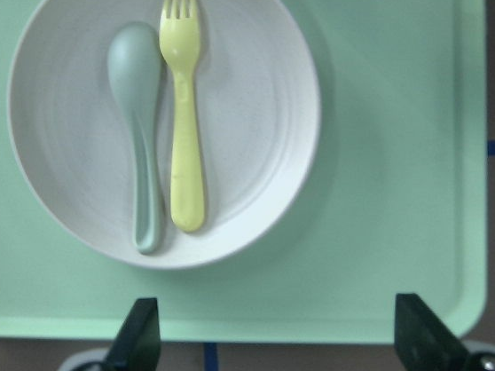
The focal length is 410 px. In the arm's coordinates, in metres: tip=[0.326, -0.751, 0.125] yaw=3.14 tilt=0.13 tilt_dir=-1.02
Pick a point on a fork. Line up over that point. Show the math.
Fork: pixel (180, 31)
Spot straight below the gripper: (276, 246)
Error right in the picture ≈ -0.055 m
Error up in the picture ≈ 0.140 m
Picture right, in the arm's axes = (cos(yaw), sin(yaw)) = (cos(3.14), sin(3.14)) = (-1.000, 0.002)
Picture up, in the arm's axes = (-sin(yaw), cos(yaw)) = (-0.002, -1.000)
Move = error right · picture right + error up · picture up = -0.055 · (-1.000, 0.002) + 0.140 · (-0.002, -1.000) = (0.055, -0.140) m
Goal = tip + move = (0.326, -0.751) + (0.055, -0.140) = (0.381, -0.891) m
Length of the move = √(0.055² + (-0.140)²) = 0.150 m
Lined up to begin with (within 0.02 m)? 0.150 ≥ 0.02, so no
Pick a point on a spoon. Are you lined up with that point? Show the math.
Spoon: pixel (134, 59)
Spot straight below the gripper: (276, 246)
Error right in the picture ≈ -0.085 m
Error up in the picture ≈ 0.123 m
Picture right, in the arm's axes = (cos(yaw), sin(yaw)) = (cos(3.14), sin(3.14)) = (-1.000, 0.002)
Picture up, in the arm's axes = (-sin(yaw), cos(yaw)) = (-0.002, -1.000)
Move = error right · picture right + error up · picture up = -0.085 · (-1.000, 0.002) + 0.123 · (-0.002, -1.000) = (0.085, -0.123) m
Goal = tip + move = (0.326, -0.751) + (0.085, -0.123) = (0.411, -0.874) m
Length of the move = √(0.085² + (-0.123)²) = 0.150 m
Lined up (within 0.02 m)? 0.150 ≥ 0.02, so no
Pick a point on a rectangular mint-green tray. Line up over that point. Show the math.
Rectangular mint-green tray: pixel (387, 219)
Spot straight below the gripper: (276, 246)
Error right in the picture ≈ 0.074 m
Error up in the picture ≈ 0.017 m
Picture right, in the arm's axes = (cos(yaw), sin(yaw)) = (cos(3.14), sin(3.14)) = (-1.000, 0.002)
Picture up, in the arm's axes = (-sin(yaw), cos(yaw)) = (-0.002, -1.000)
Move = error right · picture right + error up · picture up = 0.074 · (-1.000, 0.002) + 0.017 · (-0.002, -1.000) = (-0.074, -0.017) m
Goal = tip + move = (0.326, -0.751) + (-0.074, -0.017) = (0.252, -0.768) m
Length of the move = √((-0.074)² + (-0.017)²) = 0.076 m
Lined up to begin with (within 0.02 m)? 0.076 ≥ 0.02, so no
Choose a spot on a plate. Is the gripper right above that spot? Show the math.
Plate: pixel (256, 87)
Spot straight below the gripper: (276, 246)
Error right in the picture ≈ -0.009 m
Error up in the picture ≈ 0.106 m
Picture right, in the arm's axes = (cos(yaw), sin(yaw)) = (cos(3.14), sin(3.14)) = (-1.000, 0.002)
Picture up, in the arm's axes = (-sin(yaw), cos(yaw)) = (-0.002, -1.000)
Move = error right · picture right + error up · picture up = -0.009 · (-1.000, 0.002) + 0.106 · (-0.002, -1.000) = (0.009, -0.106) m
Goal = tip + move = (0.326, -0.751) + (0.009, -0.106) = (0.335, -0.857) m
Length of the move = √(0.009² + (-0.106)²) = 0.106 m
Lined up (within 0.02 m)? 0.106 ≥ 0.02, so no
